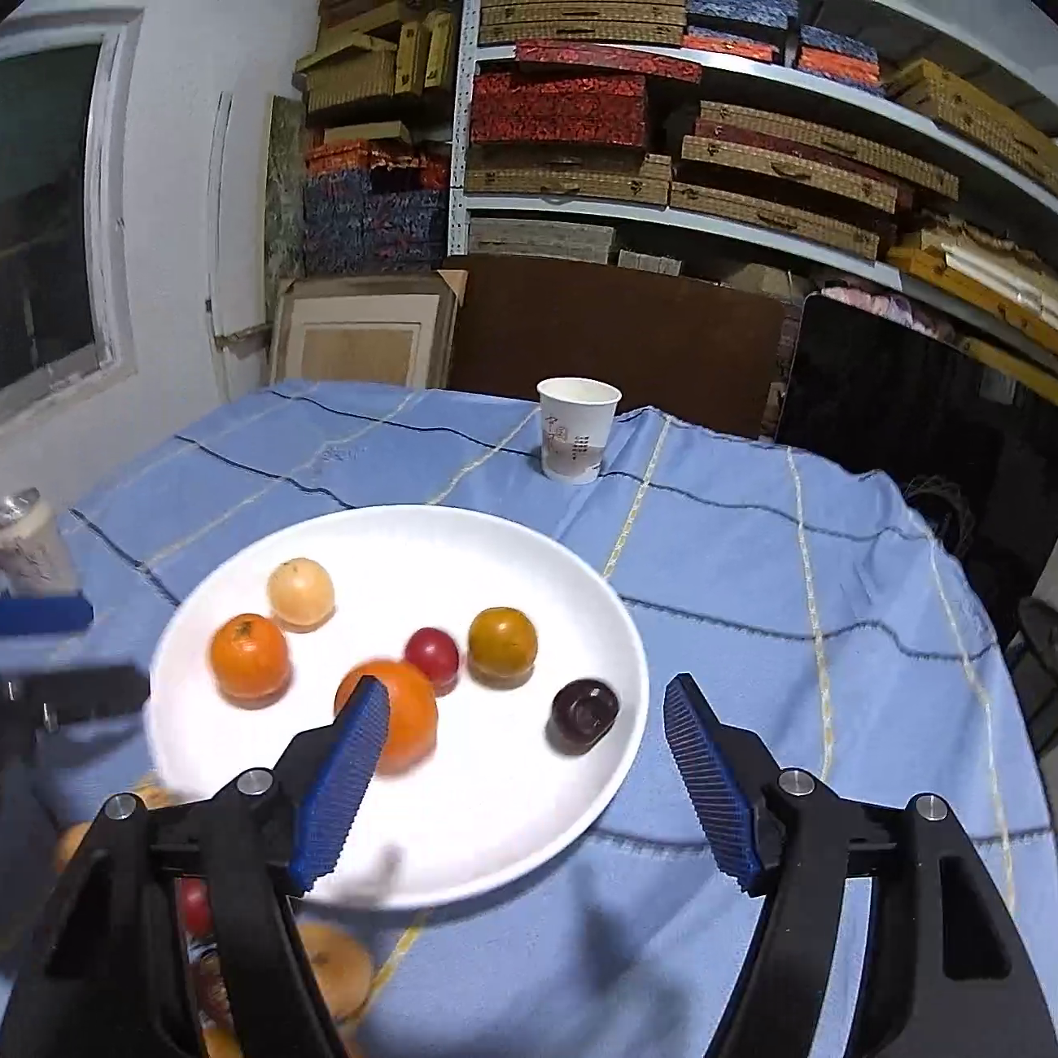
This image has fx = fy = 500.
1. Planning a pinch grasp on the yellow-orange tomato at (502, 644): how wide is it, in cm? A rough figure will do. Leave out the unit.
3
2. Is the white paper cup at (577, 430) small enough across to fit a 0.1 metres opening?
yes
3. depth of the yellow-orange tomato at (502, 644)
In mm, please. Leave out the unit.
244
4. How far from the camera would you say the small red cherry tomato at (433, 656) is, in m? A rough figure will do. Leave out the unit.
0.24
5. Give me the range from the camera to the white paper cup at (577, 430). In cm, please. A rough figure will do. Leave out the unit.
42
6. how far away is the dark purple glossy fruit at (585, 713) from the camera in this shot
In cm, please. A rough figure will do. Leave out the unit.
21
